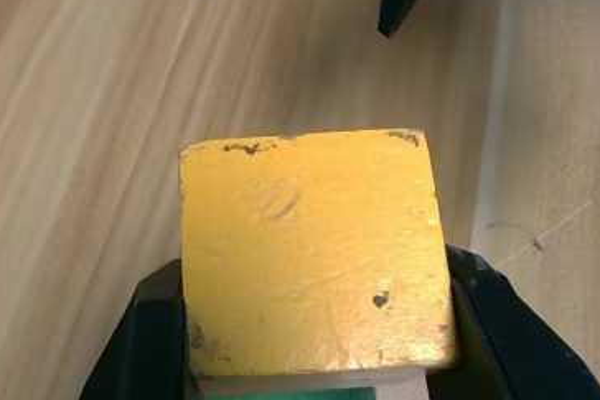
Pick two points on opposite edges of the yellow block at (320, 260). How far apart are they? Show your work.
Real span ≈ 4.2 cm
Opposite edges: (184, 270), (443, 252)
Span in pixels = sqrt((443 - 184)^2 + (270 - 252)^2) = 260 px
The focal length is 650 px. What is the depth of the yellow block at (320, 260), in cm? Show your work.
Depth = focal length * real span / span in pixels = 650 * 4.2 / 260 = 10.5 cm
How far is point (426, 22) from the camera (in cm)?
29.0
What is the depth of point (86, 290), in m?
0.243
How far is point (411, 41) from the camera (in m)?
0.286
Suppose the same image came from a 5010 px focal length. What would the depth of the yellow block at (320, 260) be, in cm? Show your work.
Depth = focal length * real span / span in pixels = 5010 * 4.2 / 260 = 80.9 cm
